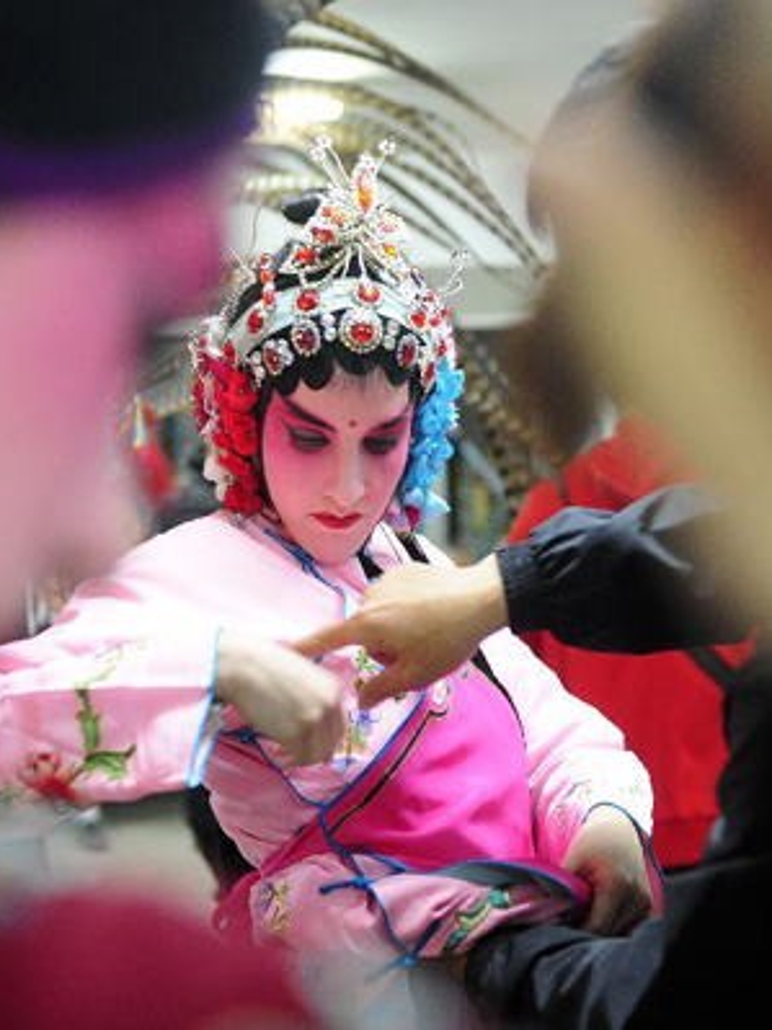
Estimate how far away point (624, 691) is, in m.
0.953
